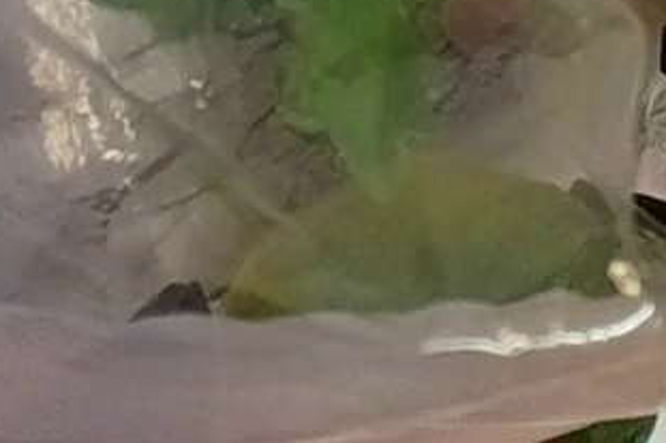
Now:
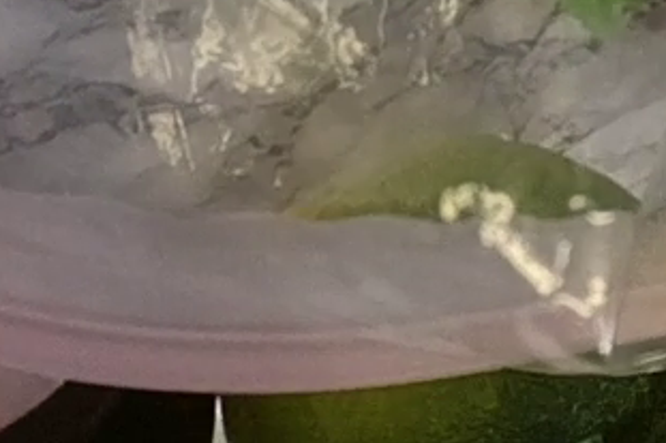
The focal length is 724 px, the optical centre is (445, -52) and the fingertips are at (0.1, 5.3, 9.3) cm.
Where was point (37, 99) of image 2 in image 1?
out of view
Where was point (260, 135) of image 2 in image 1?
[71, 228]
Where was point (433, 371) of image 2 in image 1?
out of view
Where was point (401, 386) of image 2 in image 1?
out of view
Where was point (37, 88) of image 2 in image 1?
out of view
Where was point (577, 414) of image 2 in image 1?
out of view
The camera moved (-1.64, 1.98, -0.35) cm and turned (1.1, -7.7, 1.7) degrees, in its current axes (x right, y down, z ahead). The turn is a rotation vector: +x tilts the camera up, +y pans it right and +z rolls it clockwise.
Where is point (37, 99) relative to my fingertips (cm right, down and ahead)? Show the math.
Match in image 1: out of view, so can't triangulate
Depth: about 9.7 cm
Right of the camera: about -6.2 cm
Down from the camera: about 2.3 cm
Offset = (right, down, depth) - fingertips = (-6.2, 2.3, 9.7) - (0.1, 5.3, 9.3) = (-6.3, -3.0, 0.4) cm
Would the fingertips close on that exact spot? no
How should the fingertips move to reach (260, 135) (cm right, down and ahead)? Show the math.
Match in image 1: (71, 228)
Lens distortion: too large to triangulate
Depth: about 11.4 cm
Right of the camera: about -3.1 cm
Down from the camera: about 3.1 cm
Offset = (right, down, depth) - fingertips = (-3.1, 3.1, 11.4) - (0.1, 5.3, 9.3) = (-3.2, -2.2, 2.1) cm
Would the fingertips close on that exact spot? no
